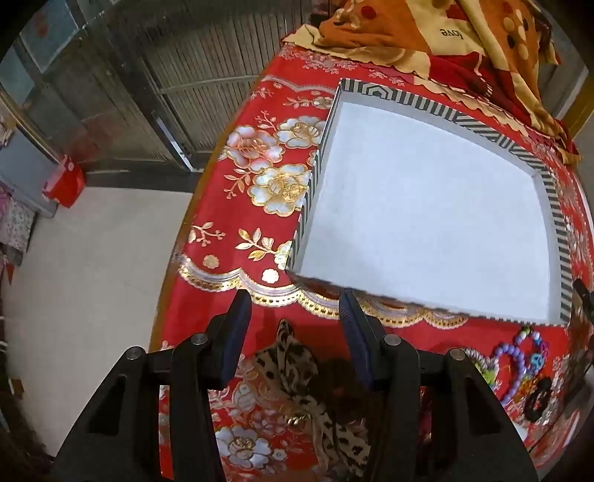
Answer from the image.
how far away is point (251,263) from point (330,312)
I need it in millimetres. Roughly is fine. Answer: 73
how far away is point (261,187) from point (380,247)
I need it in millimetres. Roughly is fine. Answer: 116
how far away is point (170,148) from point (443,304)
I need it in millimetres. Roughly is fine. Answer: 1267
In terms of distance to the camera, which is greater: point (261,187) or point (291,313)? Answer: point (261,187)
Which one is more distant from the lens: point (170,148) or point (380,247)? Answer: point (170,148)
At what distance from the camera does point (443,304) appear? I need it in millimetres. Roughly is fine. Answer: 155
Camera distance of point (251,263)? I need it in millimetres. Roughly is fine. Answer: 180
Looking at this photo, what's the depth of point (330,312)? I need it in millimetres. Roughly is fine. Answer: 164
